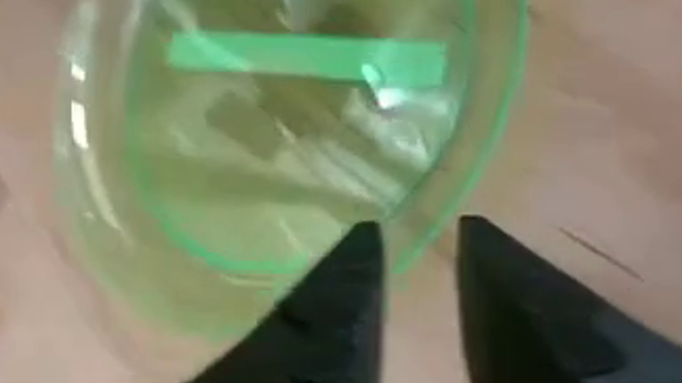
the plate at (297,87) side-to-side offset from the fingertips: Left 3cm
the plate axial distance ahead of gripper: 9cm
